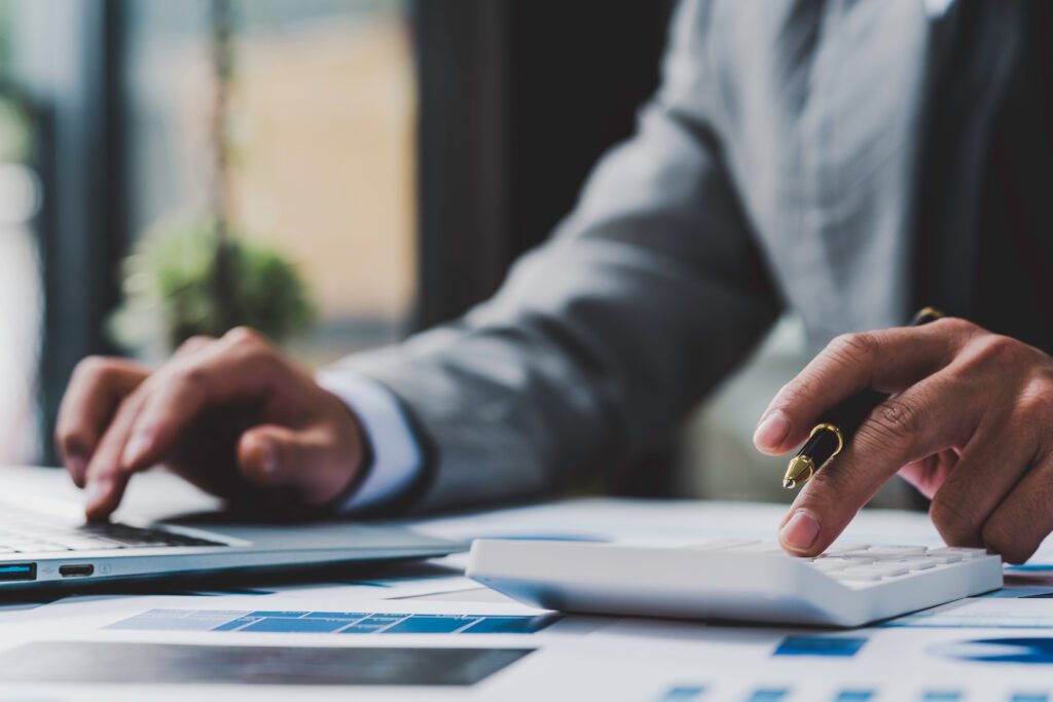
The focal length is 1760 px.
[request] As seen in the photo, which lies farther from the camera: point <615, 585> or the ballpoint pen?
[reply] the ballpoint pen
[request] The white calculator — depth, in centimeters? No need to be exact.
[reply] 51 cm
[request] What's the depth of point <668, 591> in this frame, in centimeters? No need to be exact.
[reply] 52 cm
[request] What's the camera depth reading for point <993, 544>, in centimeters? No need to be exact.
[reply] 64 cm
[request] Report the point-to-point distance between the ballpoint pen at pixel <839, 426> and the white calculator at pixel <733, 581>. Use centimeters. No need to be exact.
[reply] 12 cm
